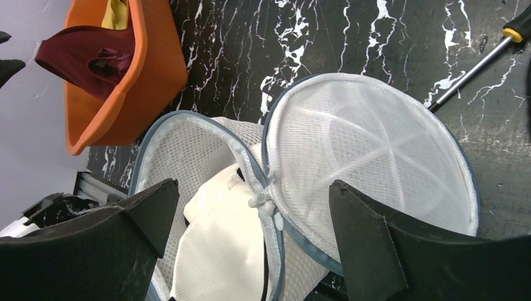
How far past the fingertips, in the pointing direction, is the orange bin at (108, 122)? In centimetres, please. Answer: 21 centimetres
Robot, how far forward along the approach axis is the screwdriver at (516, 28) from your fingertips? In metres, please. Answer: 0.10 metres
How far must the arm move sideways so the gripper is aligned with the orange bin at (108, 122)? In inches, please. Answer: left: 9 inches
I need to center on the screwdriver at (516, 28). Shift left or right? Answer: right
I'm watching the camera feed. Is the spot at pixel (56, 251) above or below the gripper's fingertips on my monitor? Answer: below
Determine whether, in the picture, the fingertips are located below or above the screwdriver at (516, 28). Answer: below
